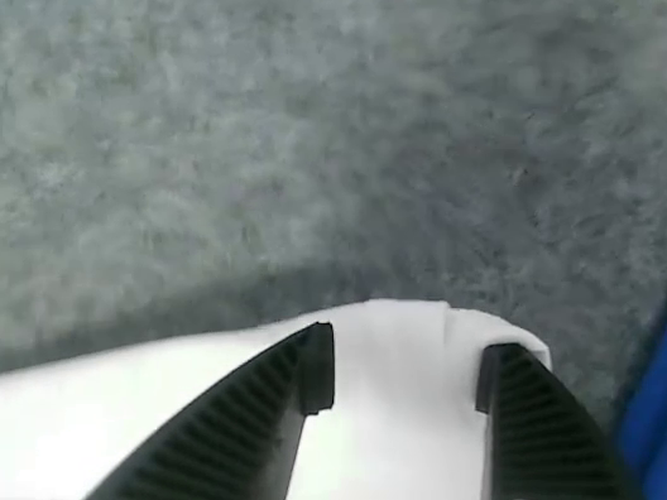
[request] depth from camera for point (258, 288)
Use meters. Answer in a sentence.
[reply] It's about 0.172 m away.
[request] Which one is closer to the lens, point (210, 479) or point (557, 52), in this image? Answer in a sentence.
[reply] That would be point (210, 479).
[request] depth of point (334, 291)
Use meters. Tell me briefly.
[reply] 0.170 m.
[request] what's the real distance point (210, 479) to point (101, 294)
Use meters. Tell me briefly.
[reply] About 0.103 m, straight-line.
[request] Please estimate how far point (157, 474) lies from point (258, 288). Use meters. Tell me briefly.
[reply] Roughly 0.089 m.
[request] Which is nearer in depth, point (33, 58) or point (157, 474)? Answer in a sentence.
[reply] Point (157, 474) is the nearer one.
[request] How much distance separates the camera from point (101, 294), in meters? Tell me briefly.
[reply] About 0.175 m.
